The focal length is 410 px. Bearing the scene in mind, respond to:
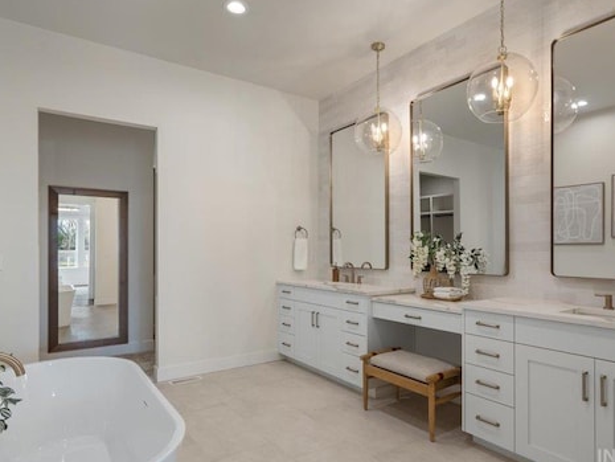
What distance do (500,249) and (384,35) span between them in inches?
80.3

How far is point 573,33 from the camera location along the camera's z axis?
8.13ft

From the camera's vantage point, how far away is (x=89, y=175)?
5149 mm

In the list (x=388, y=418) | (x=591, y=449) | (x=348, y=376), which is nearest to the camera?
(x=591, y=449)

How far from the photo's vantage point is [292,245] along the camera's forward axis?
190 inches

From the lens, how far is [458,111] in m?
3.25

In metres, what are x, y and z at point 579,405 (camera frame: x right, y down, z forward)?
(1.36, 0.87, 1.90)

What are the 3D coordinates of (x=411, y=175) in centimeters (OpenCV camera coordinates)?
(96, -50, 367)

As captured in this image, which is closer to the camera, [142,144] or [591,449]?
[591,449]

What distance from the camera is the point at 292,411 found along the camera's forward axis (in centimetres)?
316

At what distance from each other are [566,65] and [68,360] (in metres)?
3.79

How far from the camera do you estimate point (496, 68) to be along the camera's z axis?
2586 mm

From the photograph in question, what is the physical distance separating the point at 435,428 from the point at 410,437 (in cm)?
24

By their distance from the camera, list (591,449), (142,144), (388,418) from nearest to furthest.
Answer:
(591,449) → (388,418) → (142,144)

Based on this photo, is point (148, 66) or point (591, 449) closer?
point (591, 449)

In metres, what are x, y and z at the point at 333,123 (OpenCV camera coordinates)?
(0.32, -1.25, 4.80)

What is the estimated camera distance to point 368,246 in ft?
13.6

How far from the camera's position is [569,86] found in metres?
2.48

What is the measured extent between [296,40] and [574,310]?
9.93 feet

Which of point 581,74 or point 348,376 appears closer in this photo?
point 581,74

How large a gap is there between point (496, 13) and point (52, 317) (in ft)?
17.7

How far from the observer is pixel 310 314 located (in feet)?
13.3

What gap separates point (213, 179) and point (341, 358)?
88.6 inches
